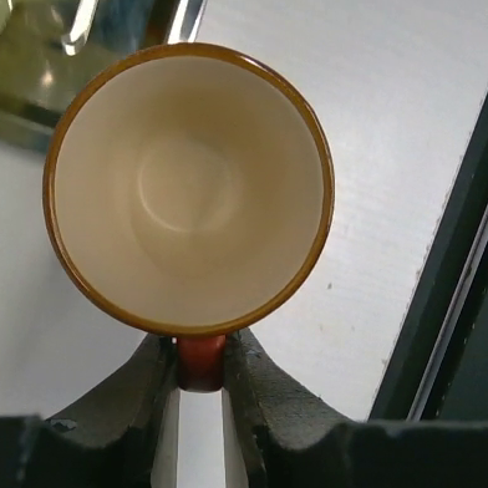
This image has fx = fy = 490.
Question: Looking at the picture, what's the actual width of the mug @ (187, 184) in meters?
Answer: 0.066

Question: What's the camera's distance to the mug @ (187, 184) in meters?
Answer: 0.124

